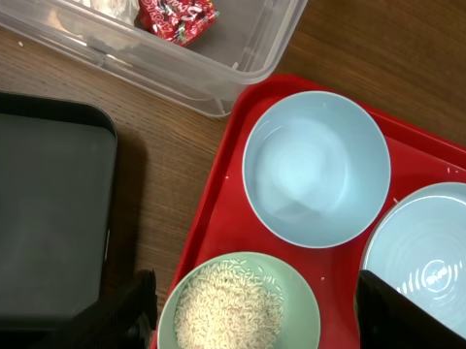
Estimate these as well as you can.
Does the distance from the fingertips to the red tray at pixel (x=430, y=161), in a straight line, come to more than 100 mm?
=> yes
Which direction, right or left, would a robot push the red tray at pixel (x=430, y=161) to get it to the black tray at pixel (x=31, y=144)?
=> left
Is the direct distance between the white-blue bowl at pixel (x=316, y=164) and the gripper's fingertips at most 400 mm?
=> yes
